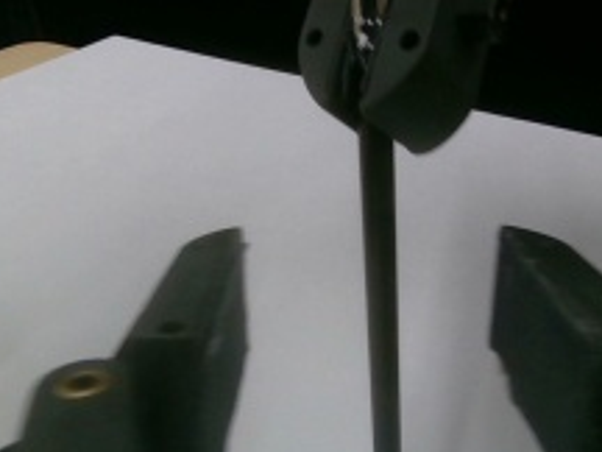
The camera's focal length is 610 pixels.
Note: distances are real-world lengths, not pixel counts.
line length the spot at (444, 361) to the spot at (151, 185) = 19.2 cm
the spot at (564, 179) camera distance = 39.3 cm
the spot at (151, 185) observed depth = 34.6 cm
Distance (the spot at (93, 90), the spot at (157, 12)) = 77.3 cm
viewer distance to the spot at (249, 210) = 33.1 cm
